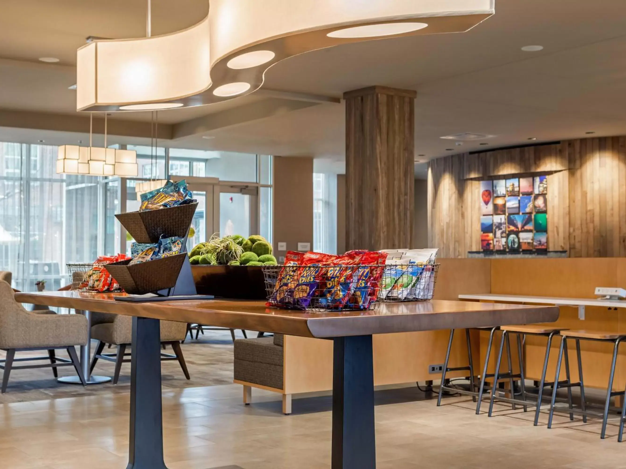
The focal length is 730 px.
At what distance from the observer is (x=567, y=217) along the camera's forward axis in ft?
39.0

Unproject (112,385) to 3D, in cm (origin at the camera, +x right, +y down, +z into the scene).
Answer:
(-172, 130, 633)

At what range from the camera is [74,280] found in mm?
3453

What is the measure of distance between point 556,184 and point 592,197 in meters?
0.62

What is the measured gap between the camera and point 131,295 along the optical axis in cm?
264

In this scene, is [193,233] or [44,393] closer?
[44,393]

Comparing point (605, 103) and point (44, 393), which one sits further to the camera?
point (605, 103)

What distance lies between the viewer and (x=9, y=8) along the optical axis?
19.2 ft

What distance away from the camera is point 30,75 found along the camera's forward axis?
816cm

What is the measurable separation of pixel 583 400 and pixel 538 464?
1.24m

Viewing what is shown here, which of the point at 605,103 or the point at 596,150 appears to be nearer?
the point at 605,103

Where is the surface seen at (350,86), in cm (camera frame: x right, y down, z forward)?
(41, -161, 799)

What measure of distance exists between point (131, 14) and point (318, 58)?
1.73m

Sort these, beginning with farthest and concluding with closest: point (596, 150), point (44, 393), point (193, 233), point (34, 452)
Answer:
1. point (596, 150)
2. point (193, 233)
3. point (44, 393)
4. point (34, 452)

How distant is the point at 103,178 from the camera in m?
12.6

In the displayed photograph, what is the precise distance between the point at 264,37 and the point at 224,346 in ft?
25.9

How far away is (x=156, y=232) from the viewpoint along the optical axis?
2.59 m

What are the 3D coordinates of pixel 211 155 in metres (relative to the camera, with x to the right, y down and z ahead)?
(-1.82, -1.42, 13.22)

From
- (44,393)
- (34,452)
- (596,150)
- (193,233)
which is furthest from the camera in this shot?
(596,150)

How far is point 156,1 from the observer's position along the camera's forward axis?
223 inches

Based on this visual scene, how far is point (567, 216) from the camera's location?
11885 mm

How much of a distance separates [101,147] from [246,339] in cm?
578

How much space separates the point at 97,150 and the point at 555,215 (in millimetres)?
7439
